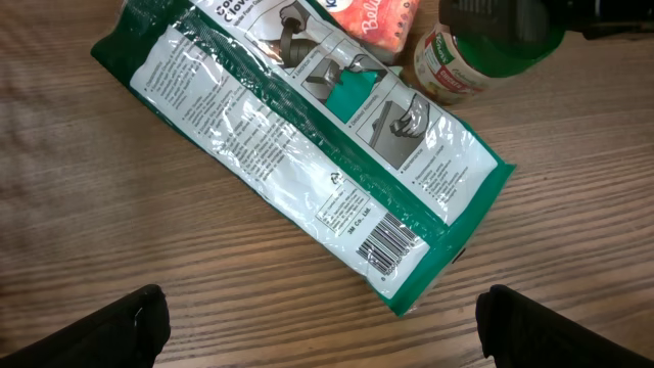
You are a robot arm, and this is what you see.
<question>Looking at the picture, what's the actual width of the barcode at <389, 243>? Use a full sentence.</question>
<answer>Width-wise, the barcode at <389, 243> comes in at 3.5 centimeters.</answer>
<question>What's the depth of the green packet at <378, 172> in this frame? Use a full sentence.</question>
<answer>From where the picture was taken, the green packet at <378, 172> is about 22.4 centimeters away.</answer>
<question>depth from camera for the barcode at <389, 243>
Use a full sentence.</question>
<answer>The barcode at <389, 243> appears at a camera distance of 23.1 centimeters.</answer>
<question>Find the real distance, not the image one, between the barcode at <389, 243> and the green packet at <378, 172>. Use a full sentence.</question>
<answer>A string stretched from the barcode at <389, 243> to the green packet at <378, 172> would measure 5.1 centimeters.</answer>
